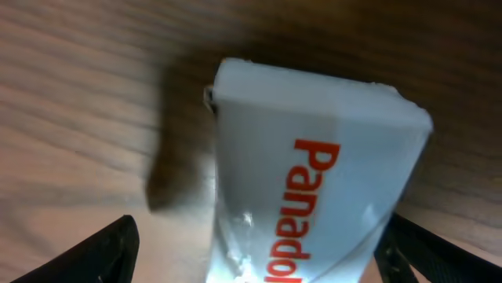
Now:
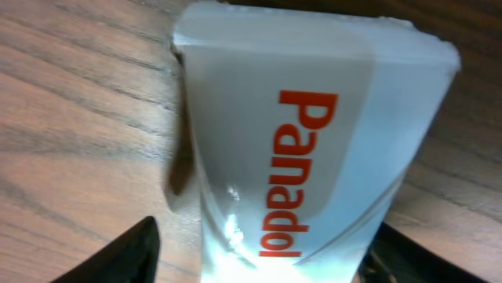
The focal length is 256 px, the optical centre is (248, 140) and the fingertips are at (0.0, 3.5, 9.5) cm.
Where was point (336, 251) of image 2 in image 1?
[334, 277]
